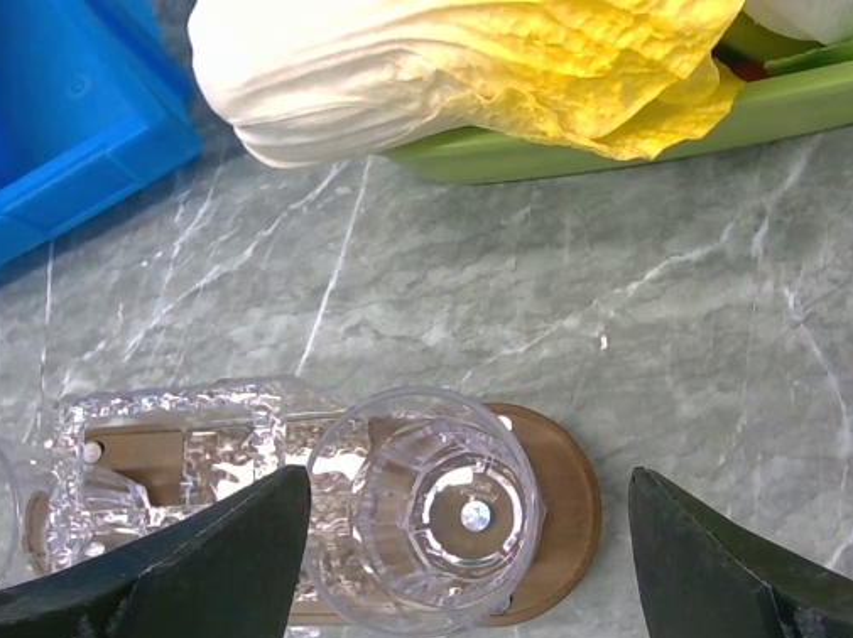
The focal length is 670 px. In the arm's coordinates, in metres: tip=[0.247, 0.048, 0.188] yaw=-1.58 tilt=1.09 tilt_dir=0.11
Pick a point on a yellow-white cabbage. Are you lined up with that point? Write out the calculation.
Yellow-white cabbage: pixel (477, 70)
Going straight down, the gripper lands at: (558, 510)
Error right in the picture ≈ -0.009 m
Error up in the picture ≈ 0.142 m
Picture right, in the arm's axes = (cos(yaw), sin(yaw)) = (cos(-1.58), sin(-1.58)) = (-0.009, -1.000)
Picture up, in the arm's axes = (-sin(yaw), cos(yaw)) = (1.000, -0.009)
Move = error right · picture right + error up · picture up = -0.009 · (-0.009, -1.000) + 0.142 · (1.000, -0.009) = (0.142, 0.008) m
Target = tip + move = (0.247, 0.048) + (0.142, 0.008) = (0.389, 0.056) m
Distance to move = √(0.142² + 0.008²) = 0.142 m
Lined up (within 0.02 m)? 0.142 ≥ 0.02, so no
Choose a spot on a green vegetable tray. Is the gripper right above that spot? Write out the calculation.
Green vegetable tray: pixel (848, 86)
Going straight down, the gripper lands at: (558, 510)
Error right in the picture ≈ 0.125 m
Error up in the picture ≈ 0.163 m
Picture right, in the arm's axes = (cos(yaw), sin(yaw)) = (cos(-1.58), sin(-1.58)) = (-0.009, -1.000)
Picture up, in the arm's axes = (-sin(yaw), cos(yaw)) = (1.000, -0.009)
Move = error right · picture right + error up · picture up = 0.125 · (-0.009, -1.000) + 0.163 · (1.000, -0.009) = (0.162, -0.126) m
Target = tip + move = (0.247, 0.048) + (0.162, -0.126) = (0.409, -0.078) m
Distance to move = √(0.162² + (-0.126)²) = 0.205 m
Lined up (within 0.02 m)? 0.205 ≥ 0.02, so no
